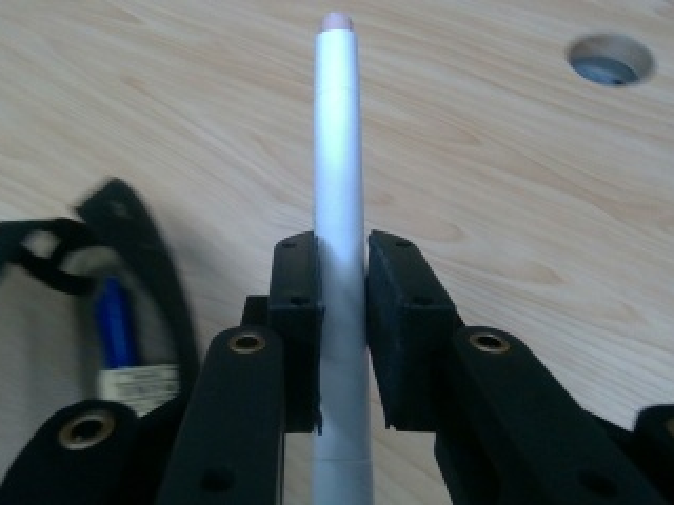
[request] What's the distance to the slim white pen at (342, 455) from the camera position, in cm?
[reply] 8.4cm
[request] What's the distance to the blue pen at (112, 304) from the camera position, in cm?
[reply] 23.3cm
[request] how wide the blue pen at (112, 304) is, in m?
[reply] 0.018m
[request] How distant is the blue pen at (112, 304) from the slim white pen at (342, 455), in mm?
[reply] 181mm
